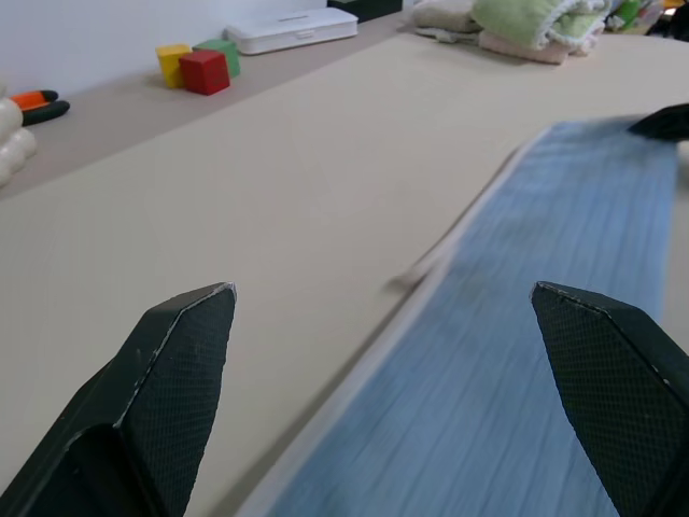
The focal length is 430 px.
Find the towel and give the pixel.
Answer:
(537, 324)

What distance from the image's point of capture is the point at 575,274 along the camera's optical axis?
0.765 feet

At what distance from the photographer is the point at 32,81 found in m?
0.481

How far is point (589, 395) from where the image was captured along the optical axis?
7.9cm

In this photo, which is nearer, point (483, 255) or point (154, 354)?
point (154, 354)

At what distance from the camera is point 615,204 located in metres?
0.292

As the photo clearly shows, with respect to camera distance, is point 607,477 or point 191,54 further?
point 191,54

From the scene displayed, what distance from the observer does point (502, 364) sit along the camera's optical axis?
192mm

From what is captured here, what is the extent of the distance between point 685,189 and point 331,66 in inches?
16.94

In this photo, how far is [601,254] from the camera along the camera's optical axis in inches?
9.74

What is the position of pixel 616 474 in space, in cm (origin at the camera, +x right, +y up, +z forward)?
(4.6, -3.6, 7.0)

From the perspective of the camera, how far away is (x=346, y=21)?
656mm

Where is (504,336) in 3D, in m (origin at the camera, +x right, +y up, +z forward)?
(0.077, -0.037, 0.204)

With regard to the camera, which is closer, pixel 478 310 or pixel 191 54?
pixel 478 310

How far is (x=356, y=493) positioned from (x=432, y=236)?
6.60 inches

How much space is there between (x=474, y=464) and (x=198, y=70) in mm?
487

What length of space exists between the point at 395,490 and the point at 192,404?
10.5 cm

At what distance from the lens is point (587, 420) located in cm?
7.9
